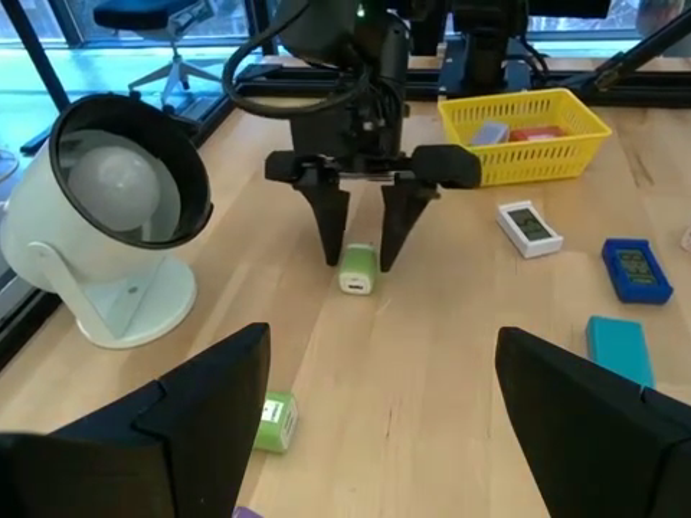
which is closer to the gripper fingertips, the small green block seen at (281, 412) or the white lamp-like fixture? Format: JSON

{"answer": "small green block"}

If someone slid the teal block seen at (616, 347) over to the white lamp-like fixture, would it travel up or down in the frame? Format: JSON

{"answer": "up"}

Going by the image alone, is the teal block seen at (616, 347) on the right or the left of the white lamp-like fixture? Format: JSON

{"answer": "right"}

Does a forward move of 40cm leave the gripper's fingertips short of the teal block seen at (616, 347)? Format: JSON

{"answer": false}

